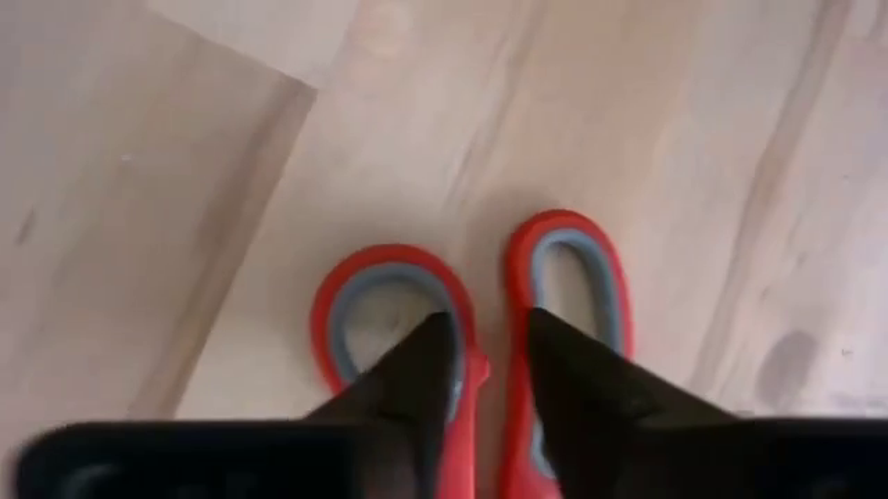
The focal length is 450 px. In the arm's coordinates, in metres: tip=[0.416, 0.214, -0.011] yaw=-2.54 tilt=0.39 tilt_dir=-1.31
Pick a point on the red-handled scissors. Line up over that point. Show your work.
Red-handled scissors: pixel (465, 326)
Spot straight below the gripper: (496, 326)
Offset right in the picture ≈ -0.009 m
Offset up in the picture ≈ 0.003 m
Picture right, in the arm's axes = (cos(yaw), sin(yaw)) = (cos(-2.54), sin(-2.54)) = (-0.824, -0.566)
Picture up, in the arm's axes = (-sin(yaw), cos(yaw)) = (0.566, -0.824)
Move = offset right · picture right + offset up · picture up = -0.009 · (-0.824, -0.566) + 0.003 · (0.566, -0.824) = (0.009, 0.003) m
New position = tip + move = (0.416, 0.214) + (0.009, 0.003) = (0.425, 0.217) m
Distance to move = √(0.009² + 0.003²) = 0.009 m
Lined up to begin with (within 0.02 m)? 0.009 < 0.02, so yes
